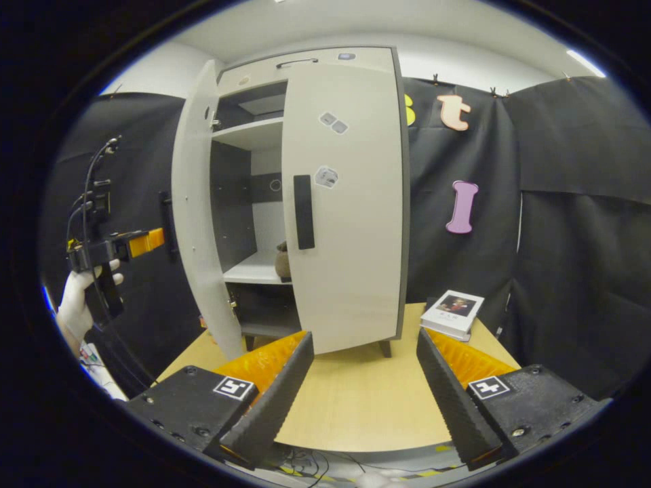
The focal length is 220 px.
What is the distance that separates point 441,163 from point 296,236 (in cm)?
90.2

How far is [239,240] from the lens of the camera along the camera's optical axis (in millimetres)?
681

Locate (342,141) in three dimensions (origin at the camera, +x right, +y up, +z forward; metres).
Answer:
(0.026, 0.222, 0.373)

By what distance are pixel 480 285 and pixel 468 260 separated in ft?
0.621

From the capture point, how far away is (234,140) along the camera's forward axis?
54.1cm

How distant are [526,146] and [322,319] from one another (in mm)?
1285

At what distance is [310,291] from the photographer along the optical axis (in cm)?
43.2

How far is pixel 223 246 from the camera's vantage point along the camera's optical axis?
0.578m

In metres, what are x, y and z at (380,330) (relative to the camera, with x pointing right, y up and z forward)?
(0.136, -0.254, 0.506)

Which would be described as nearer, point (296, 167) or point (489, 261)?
point (296, 167)

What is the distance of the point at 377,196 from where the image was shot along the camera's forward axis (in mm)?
420

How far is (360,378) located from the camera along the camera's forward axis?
50.6 centimetres

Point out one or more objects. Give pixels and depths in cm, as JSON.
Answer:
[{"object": "light wooden tabletop", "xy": [360, 400], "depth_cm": 42.0}]

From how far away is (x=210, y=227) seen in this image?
1.578 feet

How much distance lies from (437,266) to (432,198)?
38.6cm

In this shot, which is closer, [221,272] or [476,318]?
[221,272]

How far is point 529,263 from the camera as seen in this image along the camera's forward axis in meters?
0.720

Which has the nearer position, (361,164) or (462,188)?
(361,164)
